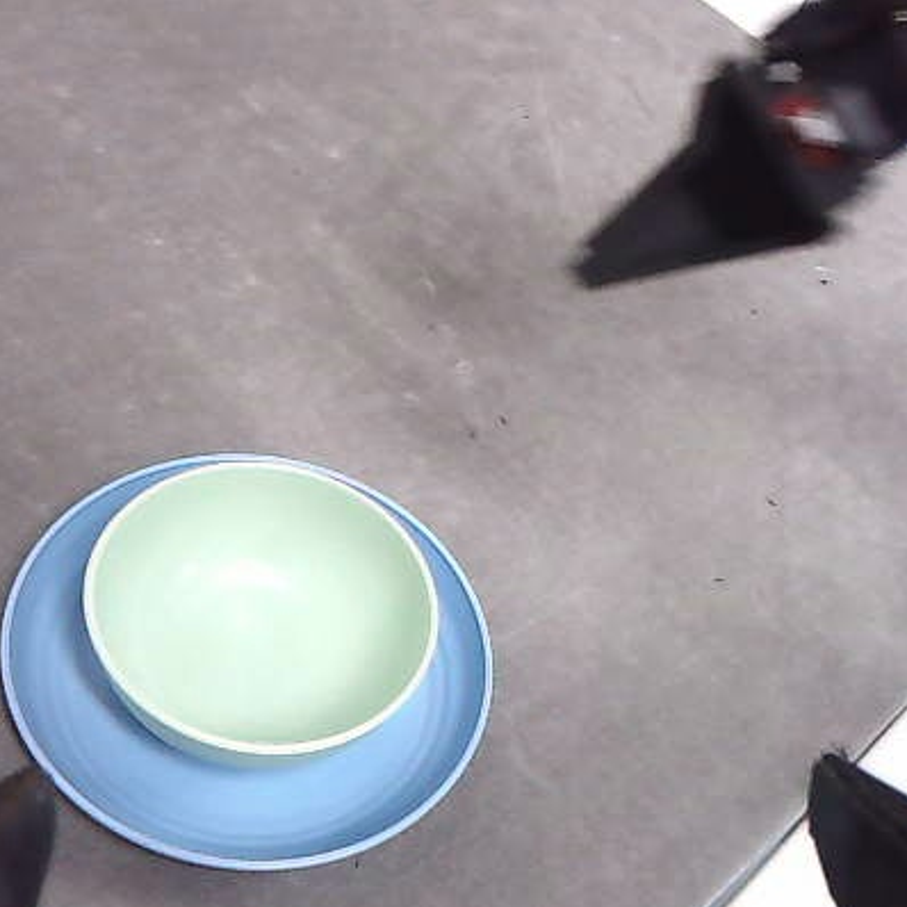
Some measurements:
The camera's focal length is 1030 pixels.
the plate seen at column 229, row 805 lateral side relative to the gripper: left
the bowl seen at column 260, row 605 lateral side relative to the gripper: left
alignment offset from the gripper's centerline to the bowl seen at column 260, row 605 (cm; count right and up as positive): -8, -11
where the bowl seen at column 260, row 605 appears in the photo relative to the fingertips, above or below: above
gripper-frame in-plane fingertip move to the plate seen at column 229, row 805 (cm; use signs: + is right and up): -8, -16
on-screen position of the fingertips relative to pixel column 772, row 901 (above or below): above
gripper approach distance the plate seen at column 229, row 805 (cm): 23
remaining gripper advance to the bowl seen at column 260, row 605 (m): 0.31
